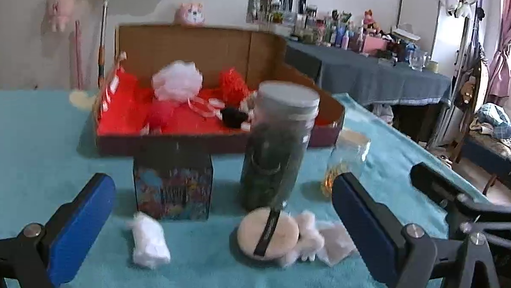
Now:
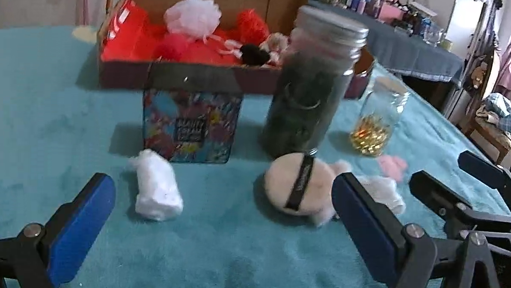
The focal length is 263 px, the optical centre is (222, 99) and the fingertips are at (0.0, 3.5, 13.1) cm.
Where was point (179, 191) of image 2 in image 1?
[167, 246]
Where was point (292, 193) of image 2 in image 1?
[260, 242]
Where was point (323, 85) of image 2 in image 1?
[282, 153]
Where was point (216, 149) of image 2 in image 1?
[197, 209]
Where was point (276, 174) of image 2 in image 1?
[246, 227]
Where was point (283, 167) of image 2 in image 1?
[252, 222]
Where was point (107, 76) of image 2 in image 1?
[103, 147]
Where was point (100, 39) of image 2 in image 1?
[95, 111]
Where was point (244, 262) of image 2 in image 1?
out of view
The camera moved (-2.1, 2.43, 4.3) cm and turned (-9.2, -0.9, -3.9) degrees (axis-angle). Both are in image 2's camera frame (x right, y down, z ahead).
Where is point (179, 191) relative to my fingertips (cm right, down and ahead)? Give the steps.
Same point in image 1: (167, 246)
Lens distortion: too large to triangulate
Depth by eye ≈ 17.7 cm
Right of the camera ≈ -3.0 cm
Down from the camera ≈ 6.5 cm
From the fingertips = (right, down, depth) − fingertips = (-3.0, 6.5, 17.7) − (0.0, 3.5, 13.1) = (-3.0, 3.0, 4.6) cm
Between the fingers? no
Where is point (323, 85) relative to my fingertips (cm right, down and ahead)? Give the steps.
Same point in image 1: (282, 153)
Lens distortion: too large to triangulate
Depth by eye ≈ 18.3 cm
Right of the camera ≈ 7.4 cm
Down from the camera ≈ -1.1 cm
From the fingertips = (right, down, depth) − fingertips = (7.4, -1.1, 18.3) − (0.0, 3.5, 13.1) = (7.4, -4.6, 5.2) cm
Between the fingers? no
